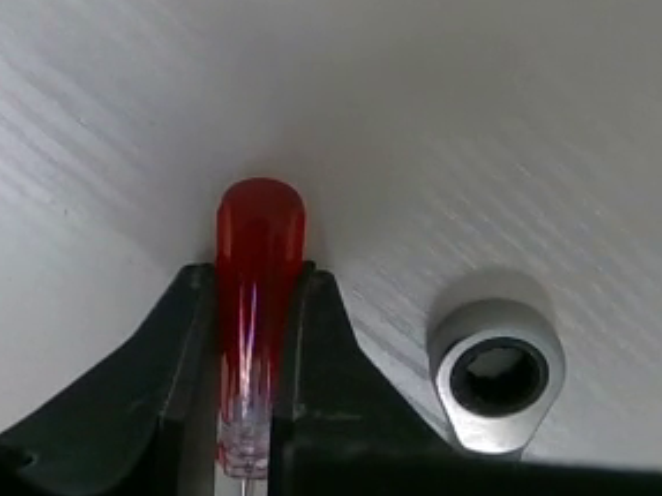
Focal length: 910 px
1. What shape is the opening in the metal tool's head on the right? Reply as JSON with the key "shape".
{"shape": "round"}
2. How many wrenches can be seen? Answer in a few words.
Just one
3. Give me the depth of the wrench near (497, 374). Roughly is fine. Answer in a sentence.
I'd say 16 cm.
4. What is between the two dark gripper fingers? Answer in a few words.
A red and clear screwdriver
